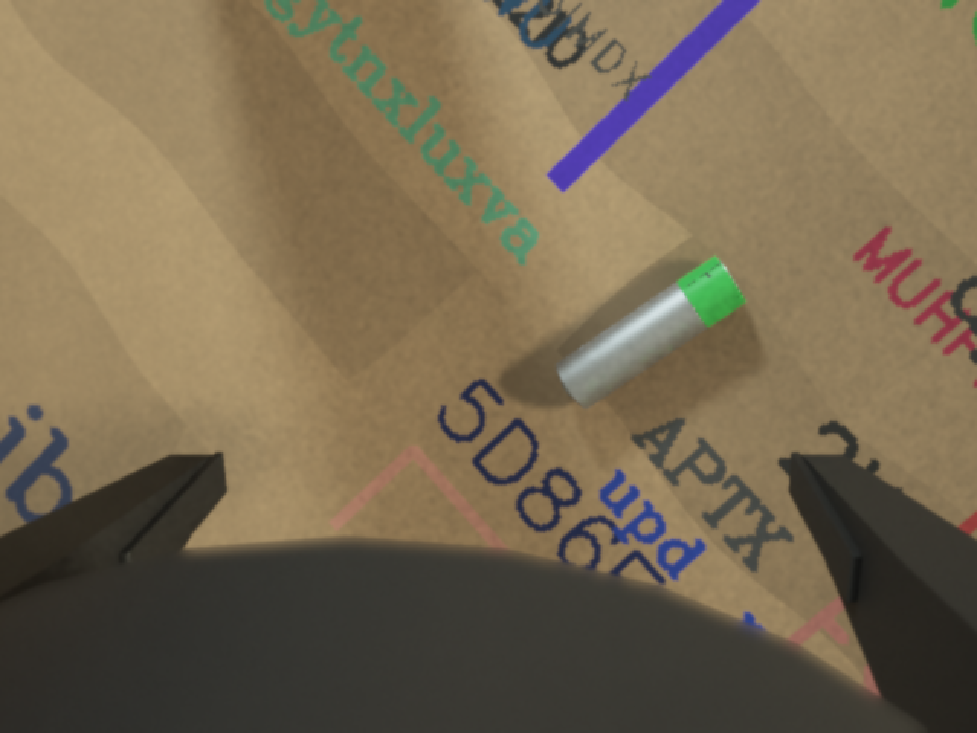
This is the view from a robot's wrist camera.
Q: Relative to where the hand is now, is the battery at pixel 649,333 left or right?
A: Right
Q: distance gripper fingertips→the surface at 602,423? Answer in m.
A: 0.103 m
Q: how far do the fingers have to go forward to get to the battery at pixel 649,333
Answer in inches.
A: 3.5 in
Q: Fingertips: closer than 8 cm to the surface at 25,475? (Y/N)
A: N
